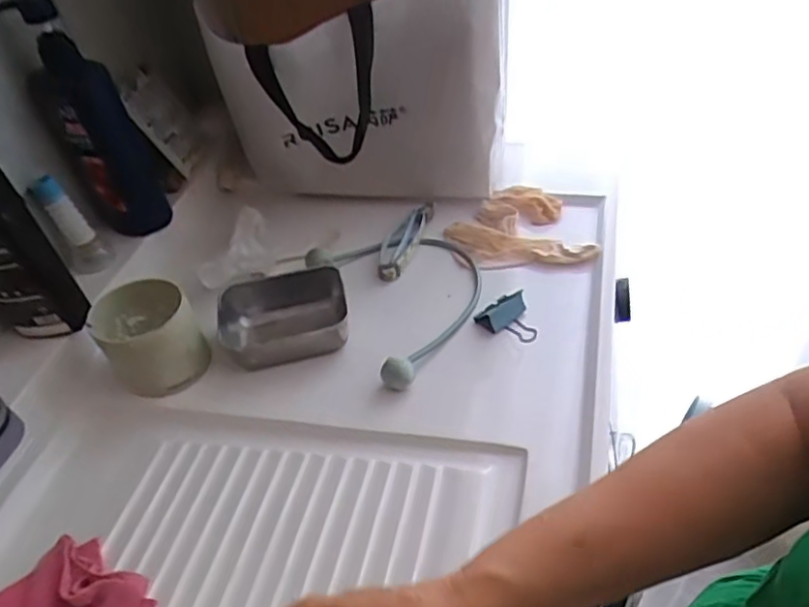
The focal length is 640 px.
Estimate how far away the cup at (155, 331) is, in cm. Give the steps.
Edge pixels: (118, 286), (182, 389)
True size: about 12.6 cm
Size in pixels = sqrt((182 - 118)^2 + (389 - 286)^2) = 121 px
Depth = focal length * true size / size in pixels = 640 * 12.6 / 121 = 66.6 cm
